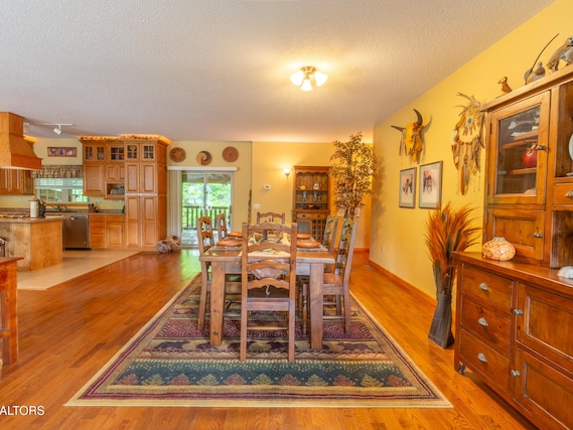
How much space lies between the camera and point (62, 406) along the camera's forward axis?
170cm

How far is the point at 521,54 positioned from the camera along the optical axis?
2.44 meters

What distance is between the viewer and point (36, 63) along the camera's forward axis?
9.93 feet

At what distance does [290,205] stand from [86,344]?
5.23 metres

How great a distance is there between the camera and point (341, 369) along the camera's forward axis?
7.17 ft

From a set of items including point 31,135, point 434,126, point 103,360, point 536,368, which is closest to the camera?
point 536,368

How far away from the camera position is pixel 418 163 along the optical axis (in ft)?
13.4

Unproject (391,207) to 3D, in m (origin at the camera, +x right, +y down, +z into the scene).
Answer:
(1.70, -0.12, 4.91)

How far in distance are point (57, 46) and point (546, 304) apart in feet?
13.5

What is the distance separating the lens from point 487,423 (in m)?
1.70

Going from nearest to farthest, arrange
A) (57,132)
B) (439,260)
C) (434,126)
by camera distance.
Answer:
1. (439,260)
2. (434,126)
3. (57,132)

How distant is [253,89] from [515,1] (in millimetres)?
2594

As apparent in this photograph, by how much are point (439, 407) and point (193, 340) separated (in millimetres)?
1881

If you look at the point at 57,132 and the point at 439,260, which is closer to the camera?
the point at 439,260

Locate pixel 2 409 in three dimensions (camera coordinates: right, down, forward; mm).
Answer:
(-1642, 1122, 1663)

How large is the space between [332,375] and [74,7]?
3260mm

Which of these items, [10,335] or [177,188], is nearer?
[10,335]

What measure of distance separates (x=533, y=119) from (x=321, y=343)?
2131 mm

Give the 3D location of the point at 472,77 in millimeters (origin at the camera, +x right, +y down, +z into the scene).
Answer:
(1831, -1360, 2992)

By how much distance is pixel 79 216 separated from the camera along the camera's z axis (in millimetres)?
6607

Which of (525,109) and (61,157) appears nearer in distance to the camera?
(525,109)

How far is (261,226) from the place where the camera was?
83.9 inches

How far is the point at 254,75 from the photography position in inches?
131
